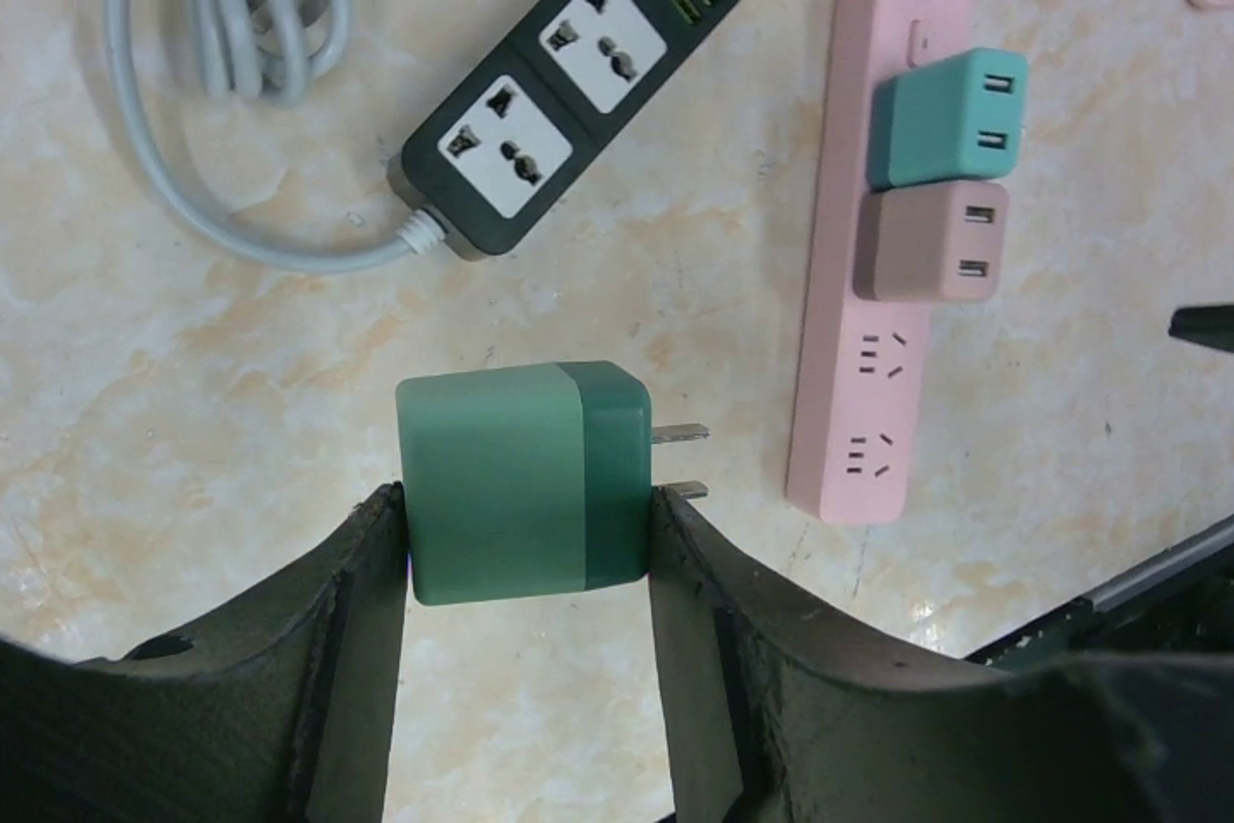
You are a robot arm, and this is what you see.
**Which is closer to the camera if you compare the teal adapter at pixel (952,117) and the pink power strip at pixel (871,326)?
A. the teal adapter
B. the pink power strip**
A.

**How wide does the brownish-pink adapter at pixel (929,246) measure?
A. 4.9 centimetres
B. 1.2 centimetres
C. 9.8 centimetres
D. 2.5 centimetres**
A.

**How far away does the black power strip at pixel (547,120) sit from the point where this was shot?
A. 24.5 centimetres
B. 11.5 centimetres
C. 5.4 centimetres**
A.

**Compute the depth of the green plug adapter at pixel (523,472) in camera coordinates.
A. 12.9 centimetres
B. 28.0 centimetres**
A.

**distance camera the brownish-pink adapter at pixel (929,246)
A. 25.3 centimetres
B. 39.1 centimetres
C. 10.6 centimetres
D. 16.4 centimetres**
A.

